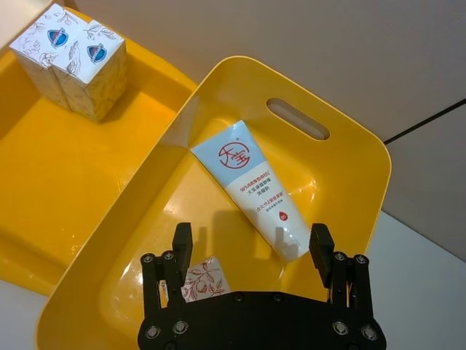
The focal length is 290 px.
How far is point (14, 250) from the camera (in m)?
0.27
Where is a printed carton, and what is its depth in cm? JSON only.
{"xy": [202, 279], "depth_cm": 32.6}
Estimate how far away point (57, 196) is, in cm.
31.7
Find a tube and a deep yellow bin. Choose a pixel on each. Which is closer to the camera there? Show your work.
Tube: pixel (253, 189), depth ≈ 34.4 cm
Deep yellow bin: pixel (364, 143), depth ≈ 30.1 cm
Depths: 30.1 < 34.4
Answer: deep yellow bin
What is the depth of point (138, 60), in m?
0.31
